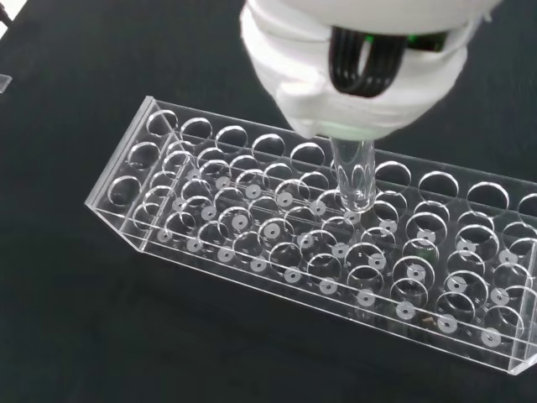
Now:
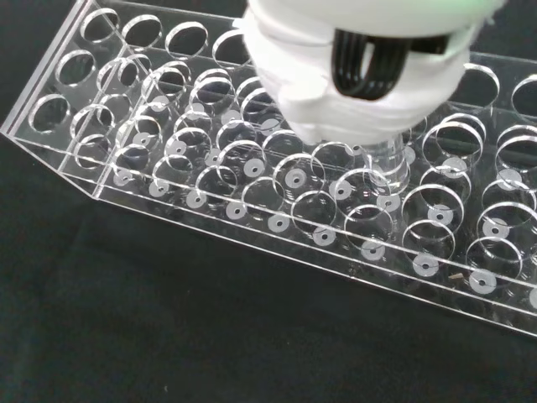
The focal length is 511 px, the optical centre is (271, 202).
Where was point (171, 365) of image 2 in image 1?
[208, 388]
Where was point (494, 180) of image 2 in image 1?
[456, 250]
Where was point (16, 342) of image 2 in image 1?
[75, 369]
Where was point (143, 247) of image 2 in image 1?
[182, 292]
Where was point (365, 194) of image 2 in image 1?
[359, 255]
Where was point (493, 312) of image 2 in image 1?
[455, 347]
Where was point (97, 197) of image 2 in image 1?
[142, 250]
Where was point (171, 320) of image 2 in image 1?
[207, 352]
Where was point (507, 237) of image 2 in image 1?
[464, 291]
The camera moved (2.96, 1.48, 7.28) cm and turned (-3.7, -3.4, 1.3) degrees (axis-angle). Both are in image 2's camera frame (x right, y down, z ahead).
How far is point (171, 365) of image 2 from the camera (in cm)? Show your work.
Same point in image 1: (208, 388)
Lens distortion: small
With the camera's turn undone = (208, 388) rotated by (3.7, 3.4, -1.3) degrees = (243, 352)
Shift in x = 243 − 171 = 72 px
Pixels from centre = 243 − 271 = -28 px
Depth = (focal length × move right − pixels from centre × move ahead) ÷ shift = (511 × 2.96 − (-28) × 7.28) ÷ 72 = (1512.56 − (-203.84)) ÷ 72 = 1716.4 ÷ 72 = 23.8 cm
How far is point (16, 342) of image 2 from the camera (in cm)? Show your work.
Same point in image 1: (75, 369)
Lens distortion: small
With the camera's turn undone = (75, 369) rotated by (3.7, 3.4, -1.3) degrees = (116, 334)
Shift in x = 116 − 16 = 100 px
Pixels from centre = 116 − 271 = -155 px
Depth = (focal length × move right − pixels from centre × move ahead) ÷ shift = (511 × 2.96 − (-155) × 7.28) ÷ 100 = (1512.56 − (-1128.4)) ÷ 100 = 2640.96 ÷ 100 = 26.4 cm
